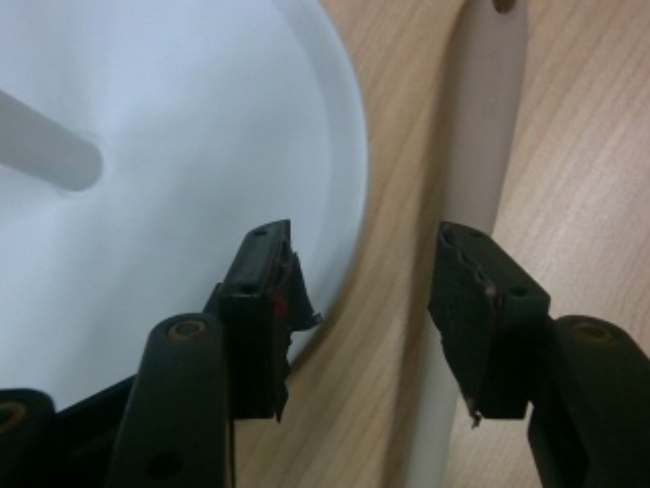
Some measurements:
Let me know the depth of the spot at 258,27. Around 15.9 centimetres.
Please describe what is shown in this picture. The picture shows two dark gripper jaws above a wood-grain surface, with a round white item bearing an upright rod on the left and a long, slender item with a hole near its end on the right.
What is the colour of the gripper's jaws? The gripper's jaws are black.
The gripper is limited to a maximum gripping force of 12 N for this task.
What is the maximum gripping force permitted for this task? The maximum permitted gripping force is 12 N.
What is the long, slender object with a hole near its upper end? A utensil handle
